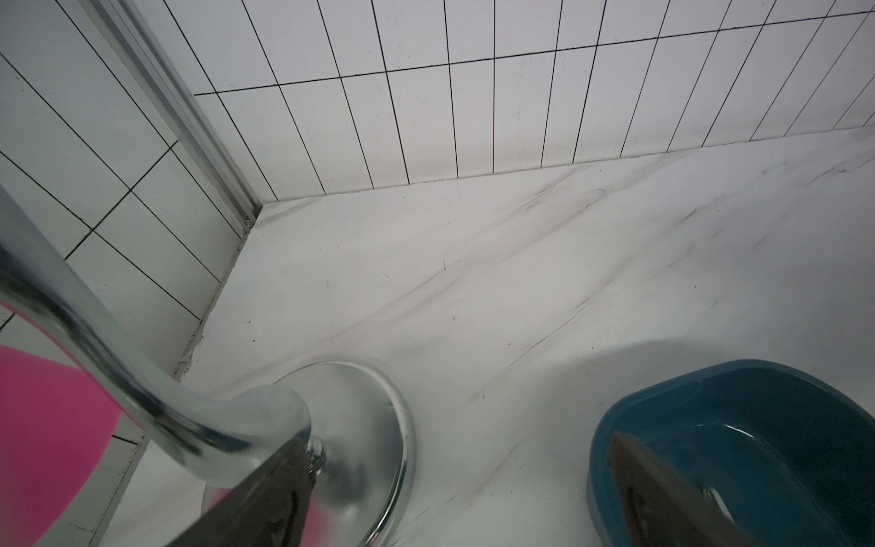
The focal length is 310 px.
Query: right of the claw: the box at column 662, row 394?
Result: yes
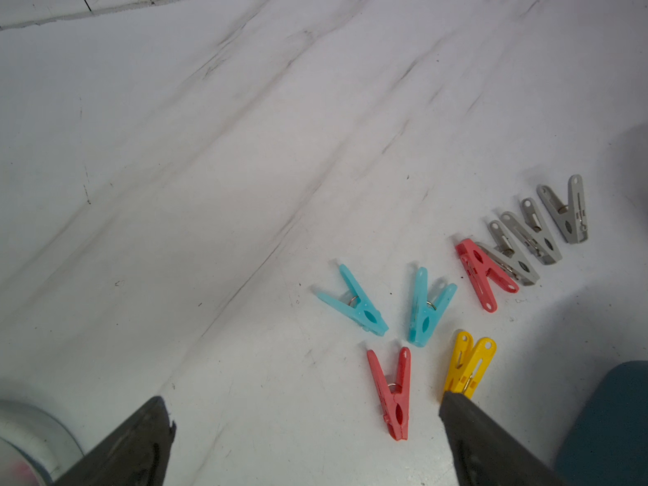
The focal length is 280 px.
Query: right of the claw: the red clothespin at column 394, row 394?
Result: yes
